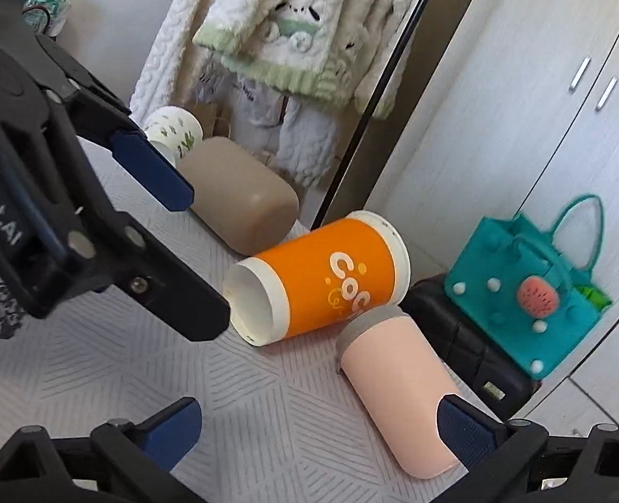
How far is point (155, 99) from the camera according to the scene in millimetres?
955

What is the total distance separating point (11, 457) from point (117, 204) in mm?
327

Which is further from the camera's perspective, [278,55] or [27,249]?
[278,55]

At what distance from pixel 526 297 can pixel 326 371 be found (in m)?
0.52

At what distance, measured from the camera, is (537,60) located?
2.397ft

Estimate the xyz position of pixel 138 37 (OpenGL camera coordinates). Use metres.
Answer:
(-0.639, 0.835, -1.276)

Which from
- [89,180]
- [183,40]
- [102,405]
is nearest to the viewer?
[89,180]

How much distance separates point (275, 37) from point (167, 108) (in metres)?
0.44

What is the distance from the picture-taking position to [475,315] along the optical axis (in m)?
0.75

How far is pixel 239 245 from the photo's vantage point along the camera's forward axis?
0.34m

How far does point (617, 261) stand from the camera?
27.36 inches

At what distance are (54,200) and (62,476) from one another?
2.23 inches

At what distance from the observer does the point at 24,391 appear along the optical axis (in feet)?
0.58

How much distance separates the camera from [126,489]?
59 mm

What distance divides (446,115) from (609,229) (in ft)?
1.52

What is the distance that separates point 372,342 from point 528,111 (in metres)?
0.79

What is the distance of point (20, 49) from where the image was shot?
0.11m

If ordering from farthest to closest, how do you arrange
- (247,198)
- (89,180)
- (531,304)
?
(531,304), (247,198), (89,180)

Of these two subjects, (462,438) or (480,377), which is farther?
(480,377)

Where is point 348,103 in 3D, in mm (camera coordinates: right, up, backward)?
(99, 396, -1020)

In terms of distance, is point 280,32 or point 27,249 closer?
point 27,249

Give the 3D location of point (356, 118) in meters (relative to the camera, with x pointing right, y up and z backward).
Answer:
(0.131, 0.383, -1.103)

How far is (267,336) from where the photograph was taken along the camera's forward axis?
0.26m
